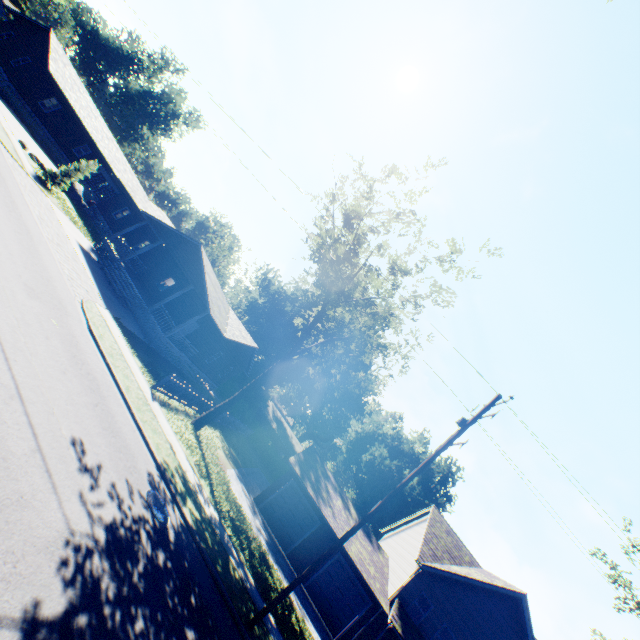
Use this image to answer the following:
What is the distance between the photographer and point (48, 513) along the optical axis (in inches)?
221

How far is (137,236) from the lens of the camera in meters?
31.2

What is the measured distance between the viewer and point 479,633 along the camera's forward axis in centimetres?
2017

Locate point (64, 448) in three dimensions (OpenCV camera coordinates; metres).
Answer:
(-5.65, 2.84, 7.08)

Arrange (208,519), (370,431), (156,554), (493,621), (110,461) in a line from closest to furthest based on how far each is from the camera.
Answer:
(156,554), (110,461), (208,519), (493,621), (370,431)

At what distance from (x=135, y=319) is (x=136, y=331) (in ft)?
7.42

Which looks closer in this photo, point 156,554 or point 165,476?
point 156,554

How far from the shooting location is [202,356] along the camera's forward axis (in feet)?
90.8

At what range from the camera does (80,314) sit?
13000mm

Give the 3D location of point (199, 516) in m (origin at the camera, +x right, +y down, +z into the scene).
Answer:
(-4.33, 7.07, 11.51)

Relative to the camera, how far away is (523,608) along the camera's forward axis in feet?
67.2

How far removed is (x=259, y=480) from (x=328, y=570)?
11.5m

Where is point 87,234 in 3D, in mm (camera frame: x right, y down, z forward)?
(-18334, -6742, 25234)

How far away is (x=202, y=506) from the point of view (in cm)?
1238

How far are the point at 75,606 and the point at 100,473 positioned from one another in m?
3.20

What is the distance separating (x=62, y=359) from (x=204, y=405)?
14056mm

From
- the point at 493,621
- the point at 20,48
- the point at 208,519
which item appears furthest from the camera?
the point at 20,48

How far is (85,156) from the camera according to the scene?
120 ft

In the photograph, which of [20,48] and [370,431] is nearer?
[20,48]

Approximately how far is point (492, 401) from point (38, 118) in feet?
150

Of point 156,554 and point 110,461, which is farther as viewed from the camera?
point 110,461

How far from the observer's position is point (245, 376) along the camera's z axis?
169ft

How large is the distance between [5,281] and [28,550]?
25.2 ft
